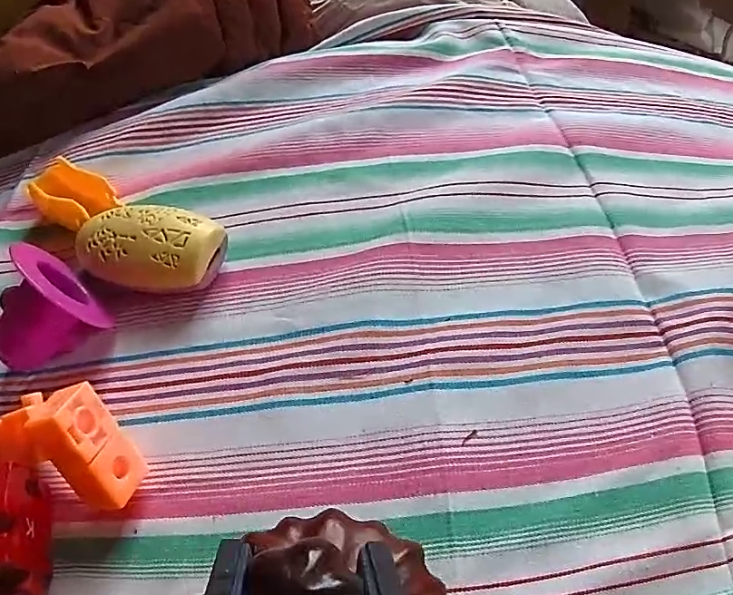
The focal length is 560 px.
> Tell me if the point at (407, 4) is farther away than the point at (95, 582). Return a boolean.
true
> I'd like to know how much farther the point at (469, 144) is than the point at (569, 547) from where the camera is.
From the camera, the point at (469, 144) is more distant than the point at (569, 547) by 13.9 cm.
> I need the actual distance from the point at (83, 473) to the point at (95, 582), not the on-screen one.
In the real scene, the point at (83, 473) and the point at (95, 582) are separated by 3.8 cm, point to point.
